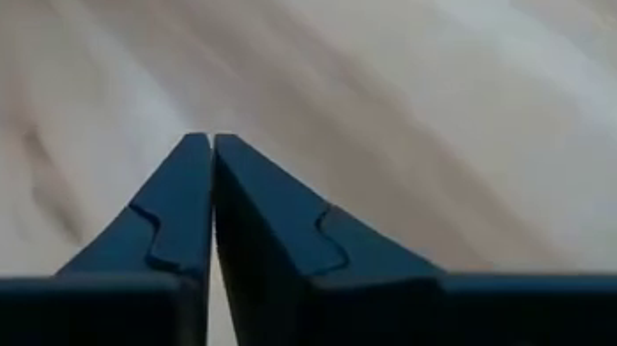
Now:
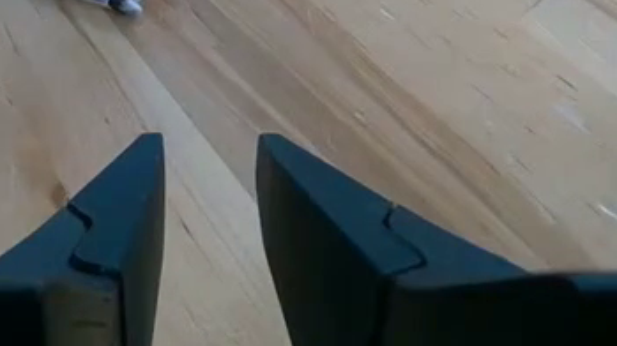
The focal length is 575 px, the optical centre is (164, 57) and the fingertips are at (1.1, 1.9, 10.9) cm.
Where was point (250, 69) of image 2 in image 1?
[193, 22]
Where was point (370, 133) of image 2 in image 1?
[289, 68]
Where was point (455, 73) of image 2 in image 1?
[355, 18]
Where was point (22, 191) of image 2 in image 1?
out of view
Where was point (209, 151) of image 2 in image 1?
[155, 88]
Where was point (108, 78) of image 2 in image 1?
[71, 36]
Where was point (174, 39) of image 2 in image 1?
[126, 0]
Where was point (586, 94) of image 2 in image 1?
[451, 30]
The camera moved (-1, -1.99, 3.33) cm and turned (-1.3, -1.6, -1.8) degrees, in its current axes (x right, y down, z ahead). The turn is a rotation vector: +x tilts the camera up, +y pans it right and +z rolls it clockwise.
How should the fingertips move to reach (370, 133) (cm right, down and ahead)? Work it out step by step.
Match in image 1: (289, 68)
Lens distortion: small
Corrected for the turn = (289, 68) rotated by (1.3, 1.6, 1.8) degrees = (306, 59)
Parallax in y = 59 − 133 = -74 px
Pixels from centre = 59 − 57 = 2 px
Depth = (focal length × move down − pixels from centre × move ahead) ÷ parallax = (575 × (-1.99) − 2 × 3.33) ÷ (-74) = (-1144.25 − 6.66) ÷ (-74) = -1150.91 ÷ (-74) = 15.6 cm
Right of the camera = (x − centre x) × depth ÷ focal length = (370 − 164) × 15.6 ÷ 575 = 5.6 cm
Down from the camera = (y − centre y) × depth ÷ focal length = (133 − 57) × 15.6 ÷ 575 = 2.1 cm
Offset = (right, down, depth) − fingertips = (5.6, 2.1, 15.6) − (1.1, 1.9, 10.9) = (4.5, 0.2, 4.7) cm
Would closing now pinch that exact spot? no
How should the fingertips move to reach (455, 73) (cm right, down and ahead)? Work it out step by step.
Match in image 1: (355, 18)
Lens distortion: small
Corrected for the turn = (355, 18) rotated by (1.3, 1.6, 1.8) degrees = (375, 11)
Parallax in x = 375 − 455 = -80 px
Pixels from centre = 375 − 164 = 211 px
Depth = (focal length × move right − pixels from centre × move ahead) ÷ parallax = (575 × (-1) − 211 × 3.33) ÷ (-80) = (-575 − 702.63) ÷ (-80) = -1277.63 ÷ (-80) = 16.0 cm
Right of the camera = (x − centre x) × depth ÷ focal length = (455 − 164) × 16.0 ÷ 575 = 8.1 cm
Down from the camera = (y − centre y) × depth ÷ focal length = (73 − 57) × 16.0 ÷ 575 = 0.4 cm
Offset = (right, down, depth) − fingertips = (8.1, 0.4, 16.0) − (1.1, 1.9, 10.9) = (7.0, -1.5, 5.1) cm
Would closing now pinch that exact spot? no
